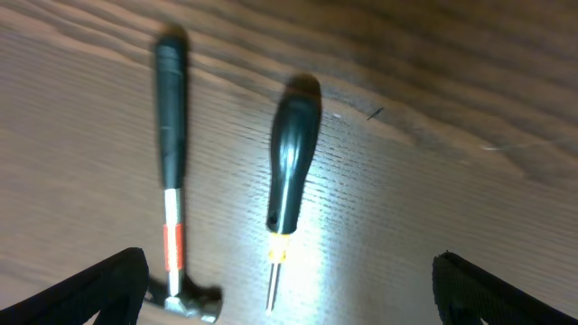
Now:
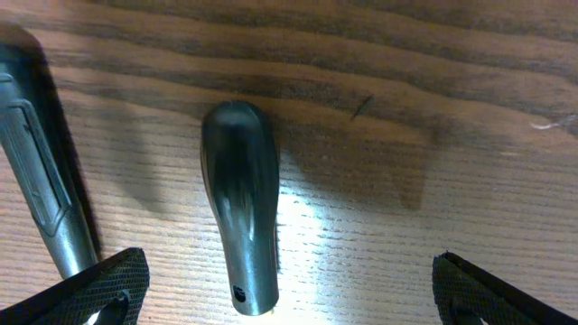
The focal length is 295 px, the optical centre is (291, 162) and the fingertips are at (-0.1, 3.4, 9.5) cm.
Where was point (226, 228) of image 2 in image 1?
[277, 171]
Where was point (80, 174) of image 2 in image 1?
[188, 122]
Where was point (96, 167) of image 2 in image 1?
[200, 119]
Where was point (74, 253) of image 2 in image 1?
[172, 172]
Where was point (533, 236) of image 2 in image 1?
[473, 223]
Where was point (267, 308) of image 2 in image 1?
[288, 231]
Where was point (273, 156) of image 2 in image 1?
[315, 132]
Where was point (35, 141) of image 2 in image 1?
[174, 95]
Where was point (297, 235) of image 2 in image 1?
[316, 191]
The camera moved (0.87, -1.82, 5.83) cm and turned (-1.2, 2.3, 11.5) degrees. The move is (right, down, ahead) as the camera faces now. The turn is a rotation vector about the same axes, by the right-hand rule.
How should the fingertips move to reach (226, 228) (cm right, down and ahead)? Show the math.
Match in image 1: (277, 171)
Lens distortion: small
With the camera's turn undone = (277, 171) rotated by (1.2, -2.3, -11.5) degrees = (267, 169)
Parallax in y = 169 - 228 = -59 px
Pixels from centre = 169 - 162 = 7 px
Depth = (focal length · move down - pixels from centre · move ahead) / parallax = (295 · (-1.82) - 7 · 5.83) / (-59) = (-536.9 - 40.81) / (-59) = -577.71 / (-59) = 9.8 cm
Right of the camera = (x - centre x) · depth / focal length = (226 - 291) · 9.8 / 295 = -2.2 cm
Down from the camera = (y - centre y) · depth / focal length = (228 - 162) · 9.8 / 295 = 2.2 cm
From the fingertips = (right, down, depth) - fingertips = (-2.2, 2.2, 9.8) - (-0.1, 3.4, 9.5) = (-2.1, -1.2, 0.3) cm
Between the fingers? maybe
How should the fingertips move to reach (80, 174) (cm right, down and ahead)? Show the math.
Match in image 1: (188, 122)
Lens distortion: small
With the camera's turn undone = (188, 122) rotated by (1.2, -2.3, -11.5) degrees = (168, 138)
Parallax in x = 168 - 80 = 88 px
Pixels from centre = 168 - 291 = -123 px
Depth = (focal length · move right - pixels from centre · move ahead) / parallax = (295 · 0.87 - (-123) · 5.83) / 88 = (256.65 - (-717.09)) / 88 = 973.74 / 88 = 11.1 cm
Right of the camera = (x - centre x) · depth / focal length = (80 - 291) · 11.1 / 295 = -7.9 cm
Down from the camera = (y - centre y) · depth / focal length = (174 - 162) · 11.1 / 295 = 0.5 cm
From the fingertips = (right, down, depth) - fingertips = (-7.9, 0.5, 11.1) - (-0.1, 3.4, 9.5) = (-7.8, -2.9, 1.6) cm
Between the fingers? no
